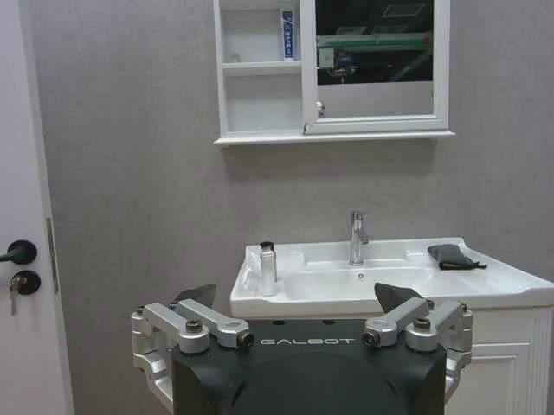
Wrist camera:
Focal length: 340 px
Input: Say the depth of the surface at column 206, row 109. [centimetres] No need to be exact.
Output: 118 cm
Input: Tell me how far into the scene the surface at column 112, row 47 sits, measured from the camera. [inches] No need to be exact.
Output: 45 in
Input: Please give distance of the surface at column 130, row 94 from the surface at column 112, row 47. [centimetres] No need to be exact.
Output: 17 cm
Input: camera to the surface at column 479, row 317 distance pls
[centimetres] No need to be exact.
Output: 79 cm
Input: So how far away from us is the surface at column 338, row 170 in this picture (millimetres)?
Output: 1206 mm
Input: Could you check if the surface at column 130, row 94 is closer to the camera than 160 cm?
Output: yes
